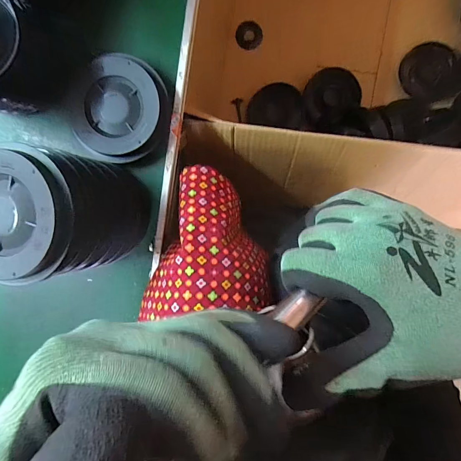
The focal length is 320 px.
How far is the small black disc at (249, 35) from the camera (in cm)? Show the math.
Edge pixels: (249, 20), (249, 50)
Physical size ≈ 7.0 cm
Apparent size = 50 - 20 = 30 px
Depth = focal length · physical size / apparent size = 320 · 7.0 / 30 = 74.7 cm
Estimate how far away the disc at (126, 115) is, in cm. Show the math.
Edge pixels: (120, 53), (120, 164)
Physical size ≈ 13.2 cm
Apparent size = 164 - 53 = 111 px
Depth = focal length · physical size / apparent size = 320 · 13.2 / 111 = 38.1 cm
